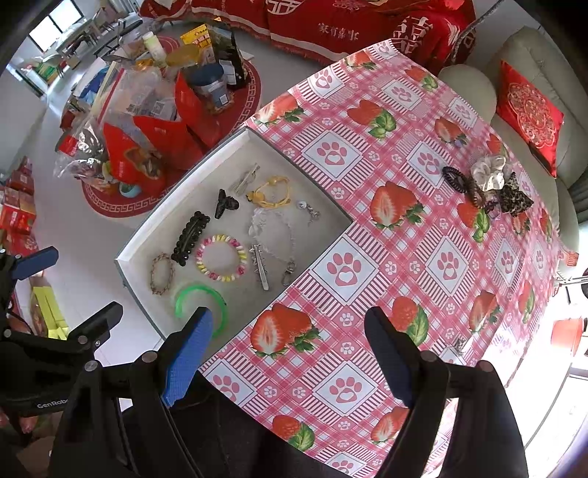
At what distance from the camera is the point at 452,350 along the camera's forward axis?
0.265 meters

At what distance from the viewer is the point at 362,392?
26.6cm

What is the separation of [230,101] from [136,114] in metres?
0.285

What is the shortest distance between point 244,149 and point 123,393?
1.100 feet

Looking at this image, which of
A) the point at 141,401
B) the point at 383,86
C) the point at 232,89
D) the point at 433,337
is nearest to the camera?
the point at 141,401

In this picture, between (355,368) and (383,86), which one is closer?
(355,368)

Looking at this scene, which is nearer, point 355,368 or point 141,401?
point 141,401

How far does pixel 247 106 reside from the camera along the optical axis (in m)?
0.564

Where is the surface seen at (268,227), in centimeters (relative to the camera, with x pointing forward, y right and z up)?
(29.8, -2.6, 3.1)

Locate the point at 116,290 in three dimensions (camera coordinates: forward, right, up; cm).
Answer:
(85.1, -83.2, -19.4)

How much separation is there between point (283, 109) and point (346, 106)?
0.114 metres

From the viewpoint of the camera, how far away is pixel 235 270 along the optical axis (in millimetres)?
290

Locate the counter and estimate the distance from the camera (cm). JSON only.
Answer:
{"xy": [368, 257], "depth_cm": 29.4}

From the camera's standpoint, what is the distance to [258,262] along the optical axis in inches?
11.28

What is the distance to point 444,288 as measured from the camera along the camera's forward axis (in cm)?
28.2

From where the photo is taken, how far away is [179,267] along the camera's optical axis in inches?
11.58

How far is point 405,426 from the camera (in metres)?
0.046

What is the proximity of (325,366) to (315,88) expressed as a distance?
1.493 feet
